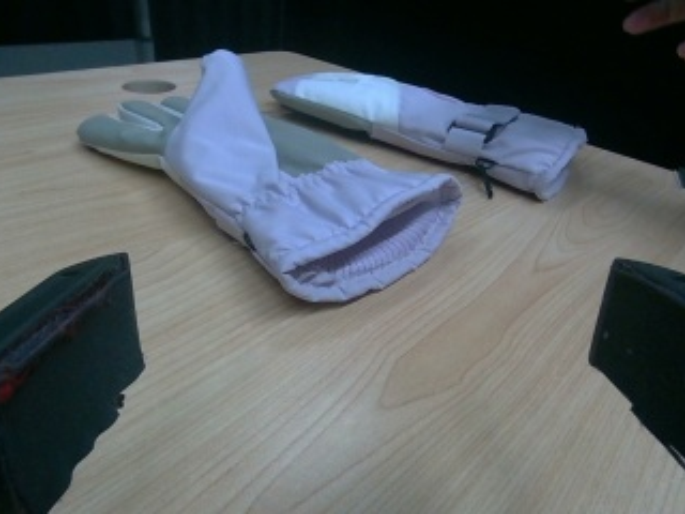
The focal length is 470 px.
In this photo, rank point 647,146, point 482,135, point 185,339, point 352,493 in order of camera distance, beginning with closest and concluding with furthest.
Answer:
point 352,493 → point 185,339 → point 482,135 → point 647,146

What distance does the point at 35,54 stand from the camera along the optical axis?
50.55 inches

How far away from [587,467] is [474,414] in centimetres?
3.7

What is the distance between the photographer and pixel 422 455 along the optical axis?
0.482 ft

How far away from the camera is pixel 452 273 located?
0.24m

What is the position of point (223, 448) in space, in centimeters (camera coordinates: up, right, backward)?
(-5.8, -3.6, -14.0)

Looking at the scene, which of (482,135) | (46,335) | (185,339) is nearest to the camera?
(46,335)

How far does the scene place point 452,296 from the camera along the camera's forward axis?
0.717 feet

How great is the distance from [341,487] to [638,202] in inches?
12.15

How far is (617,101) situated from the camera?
1.505 feet

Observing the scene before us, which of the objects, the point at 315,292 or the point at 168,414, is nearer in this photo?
the point at 168,414

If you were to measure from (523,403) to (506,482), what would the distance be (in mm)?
35

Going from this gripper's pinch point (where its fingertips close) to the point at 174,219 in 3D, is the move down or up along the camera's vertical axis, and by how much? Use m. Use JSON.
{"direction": "up", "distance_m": 0.028}

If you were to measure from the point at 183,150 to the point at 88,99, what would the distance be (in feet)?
0.72

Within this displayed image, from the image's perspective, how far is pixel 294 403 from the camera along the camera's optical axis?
157 millimetres

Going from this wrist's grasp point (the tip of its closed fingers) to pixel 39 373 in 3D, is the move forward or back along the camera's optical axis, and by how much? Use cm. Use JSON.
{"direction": "back", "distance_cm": 5.5}

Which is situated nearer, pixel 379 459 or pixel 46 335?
pixel 46 335

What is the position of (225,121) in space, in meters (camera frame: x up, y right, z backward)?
(0.075, -0.065, -0.255)

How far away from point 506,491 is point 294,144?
210mm

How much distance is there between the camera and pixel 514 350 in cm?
19.3

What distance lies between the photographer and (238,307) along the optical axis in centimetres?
19.4

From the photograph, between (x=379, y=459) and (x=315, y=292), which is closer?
(x=379, y=459)

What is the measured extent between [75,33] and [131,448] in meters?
1.68

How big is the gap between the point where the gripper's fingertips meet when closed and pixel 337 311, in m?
0.09

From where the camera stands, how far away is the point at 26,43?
132.8 cm

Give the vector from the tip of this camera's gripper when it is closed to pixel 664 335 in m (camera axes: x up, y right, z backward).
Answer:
(-0.005, 0.047, 0.038)

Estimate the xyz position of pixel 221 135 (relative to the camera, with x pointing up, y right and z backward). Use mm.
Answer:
(66, -66, -249)
